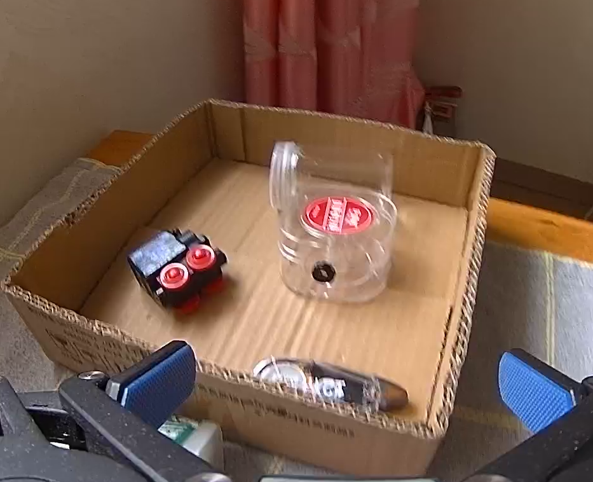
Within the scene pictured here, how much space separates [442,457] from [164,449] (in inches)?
8.47

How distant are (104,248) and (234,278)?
100mm

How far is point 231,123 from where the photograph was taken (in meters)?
0.41

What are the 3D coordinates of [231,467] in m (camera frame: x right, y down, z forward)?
(-0.039, 0.125, 0.241)

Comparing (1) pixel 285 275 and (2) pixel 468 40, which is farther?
(2) pixel 468 40

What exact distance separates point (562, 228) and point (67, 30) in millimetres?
531

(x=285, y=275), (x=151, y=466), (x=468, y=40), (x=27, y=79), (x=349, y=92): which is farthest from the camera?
(x=468, y=40)

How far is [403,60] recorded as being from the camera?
0.97 metres

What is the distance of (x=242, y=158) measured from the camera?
1.416ft

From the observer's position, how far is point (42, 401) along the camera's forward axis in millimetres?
85

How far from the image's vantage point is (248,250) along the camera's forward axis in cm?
34.7

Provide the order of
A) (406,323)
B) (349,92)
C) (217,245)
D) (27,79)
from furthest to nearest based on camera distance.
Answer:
(349,92)
(27,79)
(217,245)
(406,323)

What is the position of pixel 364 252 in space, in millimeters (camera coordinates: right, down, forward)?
(41, 7, 288)

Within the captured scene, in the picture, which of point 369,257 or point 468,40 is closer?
point 369,257

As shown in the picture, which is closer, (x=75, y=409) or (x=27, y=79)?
(x=75, y=409)

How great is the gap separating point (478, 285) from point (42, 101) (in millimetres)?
451

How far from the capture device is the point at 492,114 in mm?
1245

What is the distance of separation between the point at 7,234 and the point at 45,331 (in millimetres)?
198

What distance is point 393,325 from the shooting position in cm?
28.9

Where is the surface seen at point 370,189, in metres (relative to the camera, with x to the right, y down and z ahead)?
(0.053, -0.038, 0.339)

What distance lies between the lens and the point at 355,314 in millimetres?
297

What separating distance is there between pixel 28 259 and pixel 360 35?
0.70 meters

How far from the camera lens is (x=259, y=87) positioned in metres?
0.72
